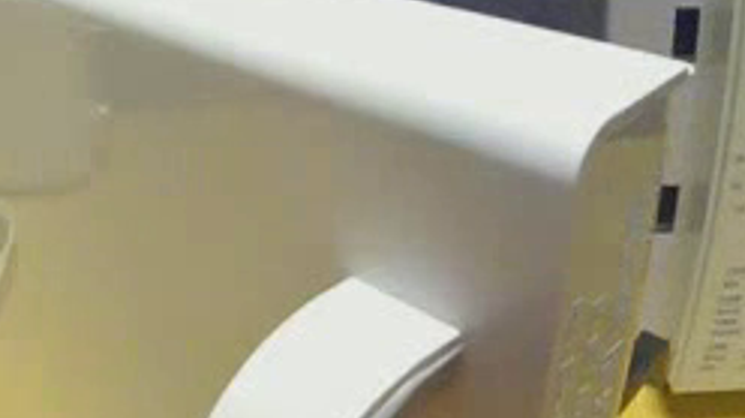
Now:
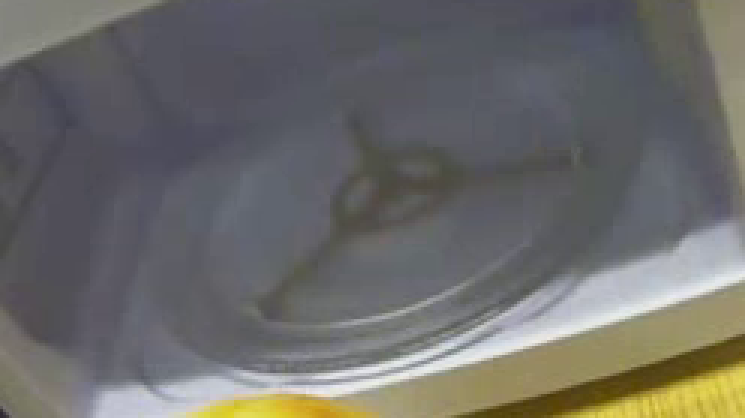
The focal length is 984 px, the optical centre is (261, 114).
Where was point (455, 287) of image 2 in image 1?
hidden
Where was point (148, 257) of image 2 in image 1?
hidden
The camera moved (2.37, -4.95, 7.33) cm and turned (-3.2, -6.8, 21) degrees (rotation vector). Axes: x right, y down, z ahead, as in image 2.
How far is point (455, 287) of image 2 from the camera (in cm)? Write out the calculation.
Same point in image 1: hidden, so can't triangulate
Depth by eye ≈ 34.4 cm
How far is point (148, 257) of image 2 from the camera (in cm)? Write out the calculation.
Same point in image 1: hidden, so can't triangulate
Depth by eye ≈ 43.4 cm
